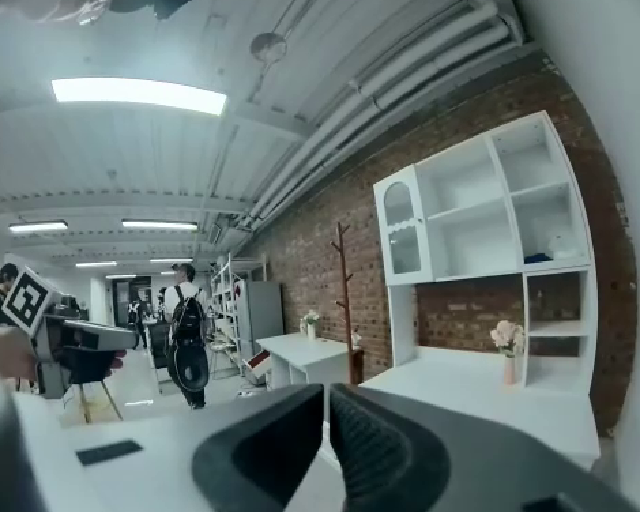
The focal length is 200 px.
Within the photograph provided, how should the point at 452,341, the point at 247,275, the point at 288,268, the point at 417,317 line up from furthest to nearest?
the point at 247,275 > the point at 288,268 > the point at 417,317 > the point at 452,341

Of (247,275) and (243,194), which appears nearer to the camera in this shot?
(243,194)

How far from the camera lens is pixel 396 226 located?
114.7cm

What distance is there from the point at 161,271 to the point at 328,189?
182.81 inches

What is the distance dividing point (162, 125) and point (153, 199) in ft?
4.952

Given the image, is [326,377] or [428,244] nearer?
[428,244]

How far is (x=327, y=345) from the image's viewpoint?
189.8cm

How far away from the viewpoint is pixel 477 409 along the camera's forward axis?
0.535 metres

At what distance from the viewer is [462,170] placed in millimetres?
1054

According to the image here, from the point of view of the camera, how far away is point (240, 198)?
341.9 centimetres

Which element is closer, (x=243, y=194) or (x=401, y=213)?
(x=401, y=213)

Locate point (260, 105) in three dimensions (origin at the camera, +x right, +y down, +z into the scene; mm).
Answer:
(-538, -1392, 1698)

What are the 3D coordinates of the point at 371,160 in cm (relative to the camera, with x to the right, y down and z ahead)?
(44.6, -86.3, 176.9)

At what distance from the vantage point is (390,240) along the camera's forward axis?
1.190 metres

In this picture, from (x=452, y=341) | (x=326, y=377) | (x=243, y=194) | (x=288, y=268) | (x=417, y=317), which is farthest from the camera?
(x=243, y=194)

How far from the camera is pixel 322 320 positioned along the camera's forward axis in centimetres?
226.3

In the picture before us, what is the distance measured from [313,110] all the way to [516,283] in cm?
212.8

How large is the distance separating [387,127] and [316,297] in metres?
1.860

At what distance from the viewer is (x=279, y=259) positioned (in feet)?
10.497

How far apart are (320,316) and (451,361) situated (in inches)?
58.87

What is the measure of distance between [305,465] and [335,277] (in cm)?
203.3

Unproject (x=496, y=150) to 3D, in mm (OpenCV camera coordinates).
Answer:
(791, -510, 736)

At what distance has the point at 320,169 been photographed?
83.54 inches
